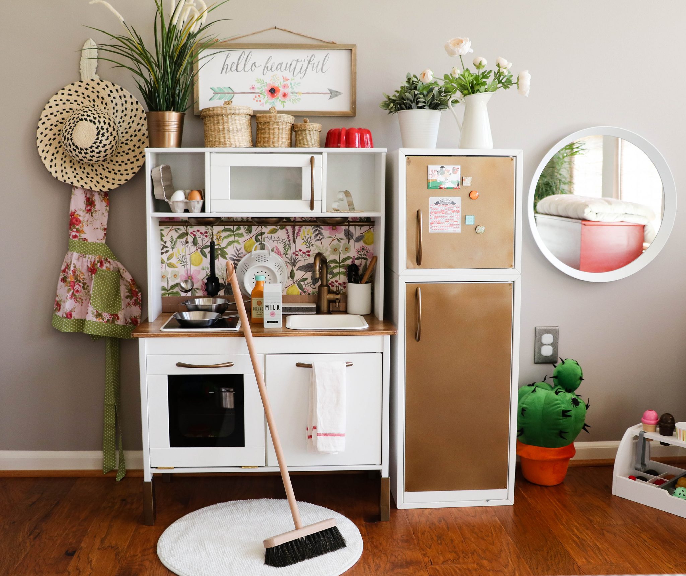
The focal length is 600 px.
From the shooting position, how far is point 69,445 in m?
2.90

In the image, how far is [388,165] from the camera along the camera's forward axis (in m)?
2.69

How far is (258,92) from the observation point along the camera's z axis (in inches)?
108

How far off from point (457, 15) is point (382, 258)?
3.87ft

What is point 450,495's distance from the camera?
2.57m

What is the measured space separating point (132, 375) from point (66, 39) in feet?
5.08

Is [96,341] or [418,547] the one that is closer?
[418,547]

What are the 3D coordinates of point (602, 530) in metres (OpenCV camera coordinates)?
(1.03, 0.96, 2.40)

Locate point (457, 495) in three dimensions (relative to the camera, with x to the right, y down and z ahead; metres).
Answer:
(0.49, 0.88, 2.57)

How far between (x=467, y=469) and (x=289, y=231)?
1.33m

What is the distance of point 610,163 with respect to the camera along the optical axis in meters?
2.90

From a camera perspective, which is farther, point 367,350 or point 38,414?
point 38,414

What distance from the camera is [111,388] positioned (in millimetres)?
2797

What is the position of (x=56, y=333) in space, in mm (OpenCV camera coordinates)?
(-1349, 213, 2842)

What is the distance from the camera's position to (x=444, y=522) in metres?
2.45

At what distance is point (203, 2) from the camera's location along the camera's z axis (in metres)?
2.52

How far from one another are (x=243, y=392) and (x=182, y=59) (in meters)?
1.41

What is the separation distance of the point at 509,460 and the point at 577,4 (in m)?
2.09

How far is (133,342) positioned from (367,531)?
1.39 metres

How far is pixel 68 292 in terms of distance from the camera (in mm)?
2730

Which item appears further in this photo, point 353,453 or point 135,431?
point 135,431
